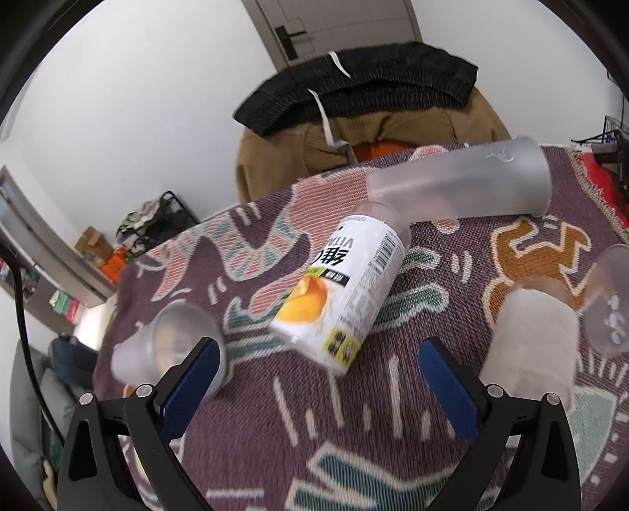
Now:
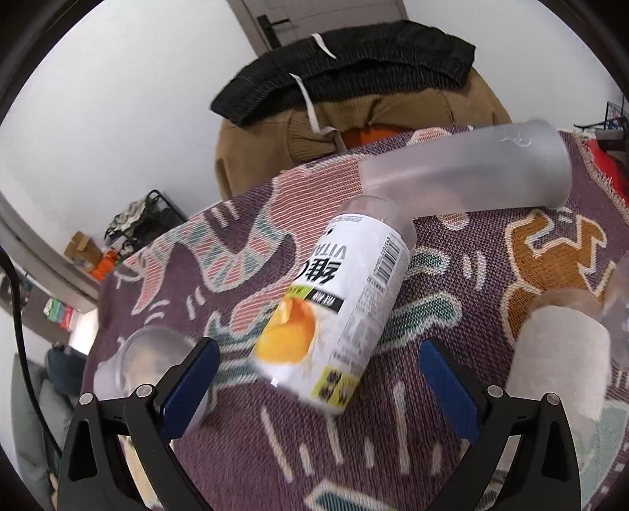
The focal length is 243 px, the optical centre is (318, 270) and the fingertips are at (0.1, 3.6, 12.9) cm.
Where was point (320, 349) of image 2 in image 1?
[330, 313]
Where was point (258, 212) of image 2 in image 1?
[278, 214]
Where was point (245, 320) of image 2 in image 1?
[263, 304]
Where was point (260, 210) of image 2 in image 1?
[280, 212]
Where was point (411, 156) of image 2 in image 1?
[411, 169]
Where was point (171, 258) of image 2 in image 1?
[195, 250]
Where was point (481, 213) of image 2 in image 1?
[471, 220]
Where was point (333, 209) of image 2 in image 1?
[343, 214]
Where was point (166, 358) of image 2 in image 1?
[188, 337]
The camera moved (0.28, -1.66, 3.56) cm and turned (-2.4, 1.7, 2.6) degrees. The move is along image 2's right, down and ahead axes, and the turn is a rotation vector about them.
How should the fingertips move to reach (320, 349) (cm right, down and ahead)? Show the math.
In image 1: (330, 313)
Lens distortion: small
With the camera's turn undone = (330, 313) rotated by (2.4, -1.7, -2.6) degrees = (324, 302)
Disparity in y = 302 − 349 = -47 px
Pixels from centre = 302 − 270 = 32 px
Depth = (focal length × move down − pixels from centre × move ahead) / disparity = (243 × (-1.66) − 32 × 3.56) / (-47) = (-403.38 − 113.92) / (-47) = -517.3 / (-47) = 11.0 cm
Right of the camera = (x − centre x) × depth / focal length = (320 − 318) × 11.0 / 243 = 0.1 cm
Down from the camera = (y − centre y) × depth / focal length = (349 − 270) × 11.0 / 243 = 3.6 cm
Offset = (right, down, depth) − fingertips = (0.1, 3.6, 11.0) − (0.1, 3.6, 12.9) = (0.0, 0.0, -1.9) cm
If I closed now, would that point be between the fingertips? yes
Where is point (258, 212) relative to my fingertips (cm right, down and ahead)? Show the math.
In image 1: (278, 214)
Lens distortion: small
With the camera's turn undone = (278, 214) rotated by (2.4, -1.7, -2.6) degrees = (267, 205)
Disparity in x = 267 − 258 = 9 px, too small to triangulate
Depth ≈ 23.5 cm
Right of the camera ≈ -6.1 cm
Down from the camera ≈ -5.8 cm
Offset = (right, down, depth) − fingertips = (-6.1, -5.8, 23.5) − (0.1, 3.6, 12.9) = (-6.2, -9.4, 10.6) cm
If I closed now, would that point be between the fingertips? no
